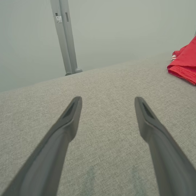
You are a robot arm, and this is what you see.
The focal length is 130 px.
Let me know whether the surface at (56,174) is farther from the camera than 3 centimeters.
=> Yes
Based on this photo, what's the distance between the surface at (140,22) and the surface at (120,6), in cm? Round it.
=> 16 centimeters
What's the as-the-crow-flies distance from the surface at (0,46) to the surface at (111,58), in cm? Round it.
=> 54 centimeters
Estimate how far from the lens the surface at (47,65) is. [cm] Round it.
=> 64 centimeters
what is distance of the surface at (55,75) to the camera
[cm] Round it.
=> 68 centimeters
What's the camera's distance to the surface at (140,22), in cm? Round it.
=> 75 centimeters
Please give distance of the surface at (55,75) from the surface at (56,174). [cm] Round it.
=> 66 centimeters
